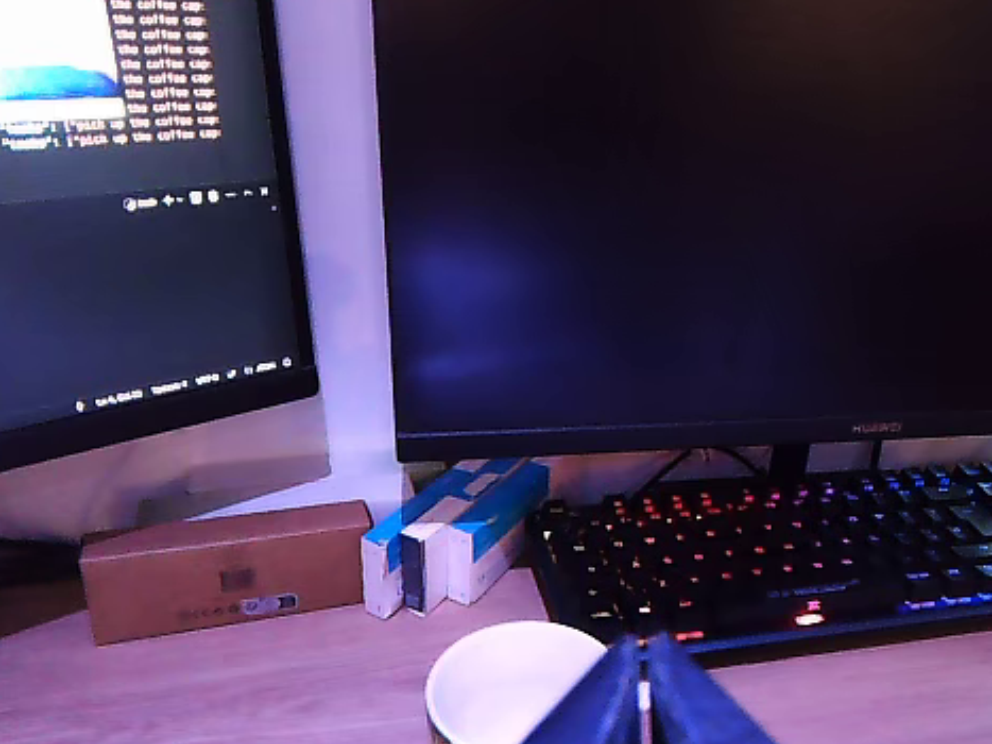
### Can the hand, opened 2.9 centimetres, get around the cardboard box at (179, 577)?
No

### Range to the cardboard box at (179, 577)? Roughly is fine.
52 centimetres

